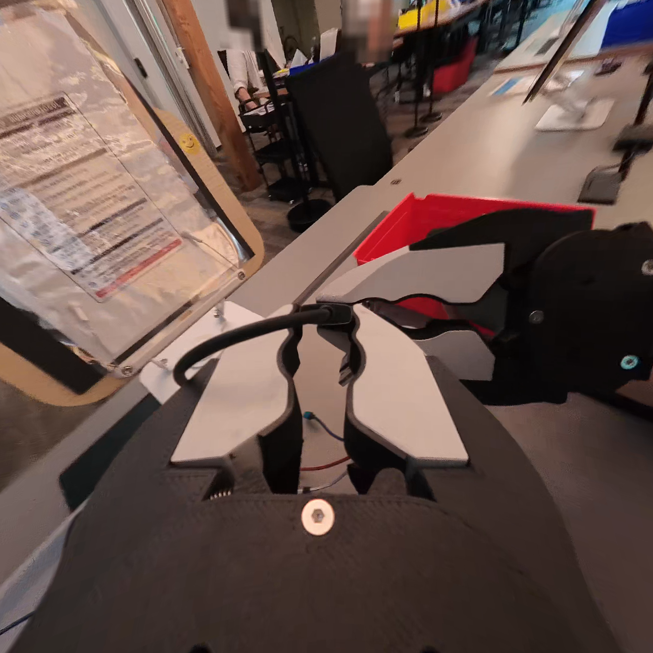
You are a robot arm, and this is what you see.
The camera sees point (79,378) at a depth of thirty-one centimetres.
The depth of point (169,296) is thirty-six centimetres.
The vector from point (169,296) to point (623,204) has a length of eighty-six centimetres.
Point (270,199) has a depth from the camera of two hundred seventy centimetres.
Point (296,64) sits one hundred ninety-five centimetres from the camera.
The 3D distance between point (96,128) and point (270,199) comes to two hundred sixty-three centimetres.
